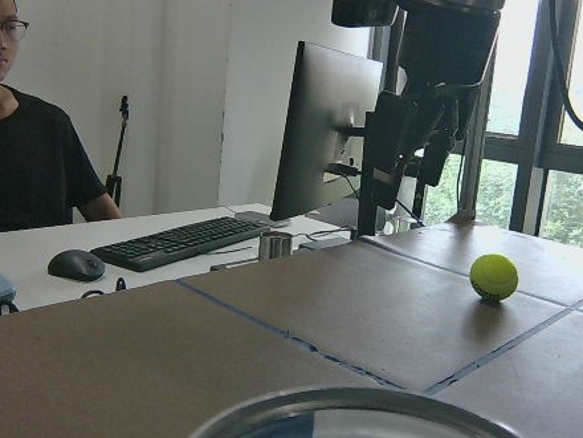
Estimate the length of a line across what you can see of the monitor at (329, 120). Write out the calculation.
True span ≈ 31.4 cm
Edges: (315, 209), (341, 52)
Span in the image = √((341 - 315)² + (209 - 52)²) = 159 px
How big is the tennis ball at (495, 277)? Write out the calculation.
True span ≈ 6.5 cm
Edges: (469, 277), (517, 277)
Span in the image = 517 - 469 = 48 px
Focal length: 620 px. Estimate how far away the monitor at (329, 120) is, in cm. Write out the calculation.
Depth = focal length × true span / span in the image = 620 × 31.4 / 159 = 122.4 cm
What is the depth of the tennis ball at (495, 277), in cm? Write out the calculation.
Depth = focal length × true span / span in the image = 620 × 6.5 / 48 = 84.0 cm
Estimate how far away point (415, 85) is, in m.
0.499
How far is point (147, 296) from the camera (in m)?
0.771
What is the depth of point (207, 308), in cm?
75.0
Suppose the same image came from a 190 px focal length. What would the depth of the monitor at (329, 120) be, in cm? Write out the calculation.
Depth = focal length × true span / span in the image = 190 × 31.4 / 159 = 37.5 cm
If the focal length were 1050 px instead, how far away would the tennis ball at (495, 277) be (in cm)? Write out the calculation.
Depth = focal length × true span / span in the image = 1050 × 6.5 / 48 = 142.2 cm
